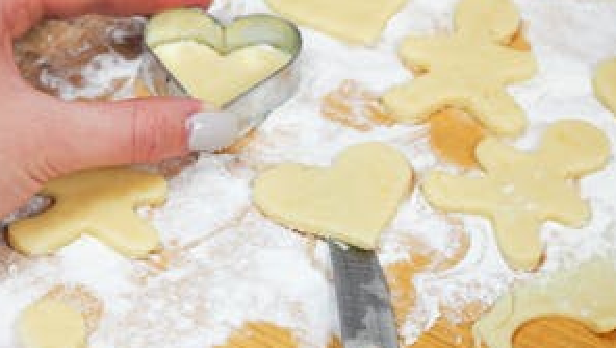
Seen from the camera, the heart-shaped dough cookie at (338, 194) lies at a depth of 586 millimeters.
Of the knife at (367, 311) and the point at (475, 23), the shallower in depth is the knife at (367, 311).
The knife at (367, 311) and the heart-shaped dough cookie at (338, 194) are 50 millimeters apart.
The camera depth at the metal cookie cutter at (225, 44) is 618 millimeters.
The camera depth at the point at (198, 46) is 618 millimeters.
